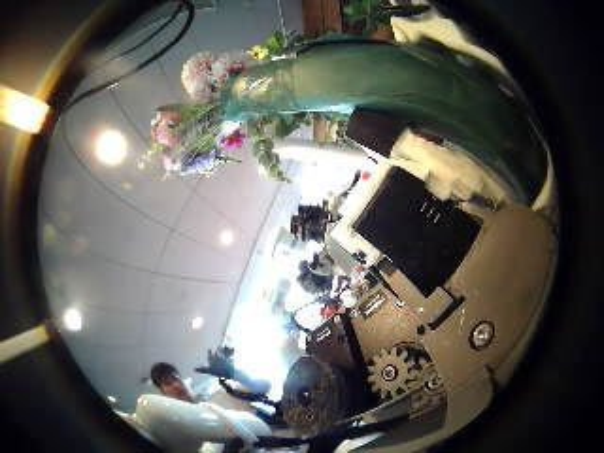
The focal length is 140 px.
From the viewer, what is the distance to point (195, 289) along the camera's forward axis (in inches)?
71.69

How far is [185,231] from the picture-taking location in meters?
1.52

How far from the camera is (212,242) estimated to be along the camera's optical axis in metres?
2.03

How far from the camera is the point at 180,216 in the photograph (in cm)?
139.3

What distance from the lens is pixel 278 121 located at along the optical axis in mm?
1340

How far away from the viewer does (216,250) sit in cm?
215.7

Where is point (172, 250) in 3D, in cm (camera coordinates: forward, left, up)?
(136.8, 152.6, -33.0)

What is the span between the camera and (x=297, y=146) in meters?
2.69

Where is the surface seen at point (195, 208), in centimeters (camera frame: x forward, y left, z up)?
(159.1, 131.8, 18.8)

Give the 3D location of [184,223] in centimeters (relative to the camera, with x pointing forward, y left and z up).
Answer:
(146.8, 140.1, -0.7)

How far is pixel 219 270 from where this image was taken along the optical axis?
7.702ft

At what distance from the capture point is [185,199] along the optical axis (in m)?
1.41
